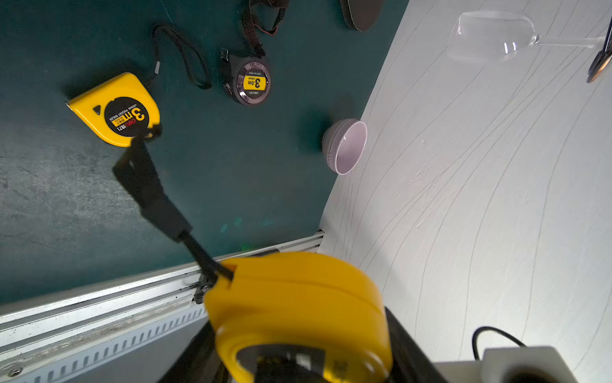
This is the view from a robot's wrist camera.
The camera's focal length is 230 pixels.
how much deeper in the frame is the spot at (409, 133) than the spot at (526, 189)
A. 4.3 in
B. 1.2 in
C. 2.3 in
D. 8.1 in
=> A
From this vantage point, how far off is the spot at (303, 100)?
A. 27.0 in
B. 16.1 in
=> B
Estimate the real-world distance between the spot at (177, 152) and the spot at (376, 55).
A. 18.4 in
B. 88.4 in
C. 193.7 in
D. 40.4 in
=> A
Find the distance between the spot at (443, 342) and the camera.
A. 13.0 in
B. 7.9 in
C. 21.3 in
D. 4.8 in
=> C
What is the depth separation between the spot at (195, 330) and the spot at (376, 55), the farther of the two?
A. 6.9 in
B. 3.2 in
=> B
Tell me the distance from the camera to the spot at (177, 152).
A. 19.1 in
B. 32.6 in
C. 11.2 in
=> C
